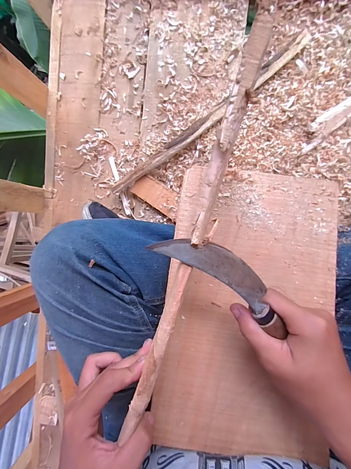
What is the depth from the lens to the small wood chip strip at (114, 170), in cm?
46.6
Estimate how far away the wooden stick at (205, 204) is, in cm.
17.2
